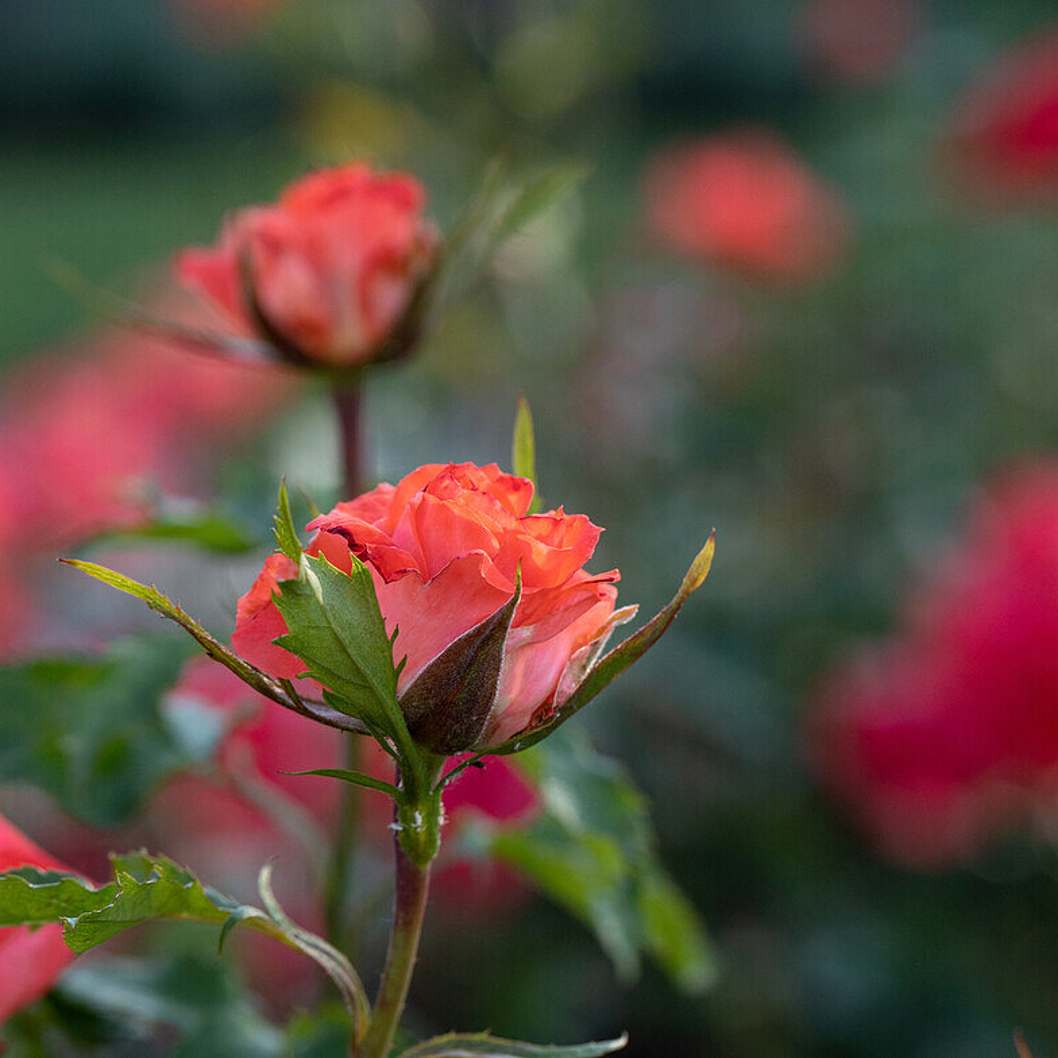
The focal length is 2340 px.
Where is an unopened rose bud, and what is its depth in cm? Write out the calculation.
Pixel: (325, 267)
Edges: (182, 282), (437, 247)
Span in the image = sqrt((437 - 182)^2 + (282 - 247)^2) = 257 px
Actual span ≈ 4.2 cm
Distance from the camera = focal length * actual span / span in the image = 2340 * 4.2 / 257 = 38.2 cm
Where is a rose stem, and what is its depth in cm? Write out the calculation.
Pixel: (351, 744)
Edges: (342, 949), (351, 374)
Span in the image = sqrt((351 - 342)^2 + (949 - 374)^2) = 575 px
Actual span ≈ 9.8 cm
Distance from the camera = focal length * actual span / span in the image = 2340 * 9.8 / 575 = 39.9 cm
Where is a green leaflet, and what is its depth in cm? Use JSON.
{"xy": [70, 726], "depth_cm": 37.9}
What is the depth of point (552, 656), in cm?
29.1
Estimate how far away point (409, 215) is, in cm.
38.3
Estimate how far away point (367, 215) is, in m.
0.379
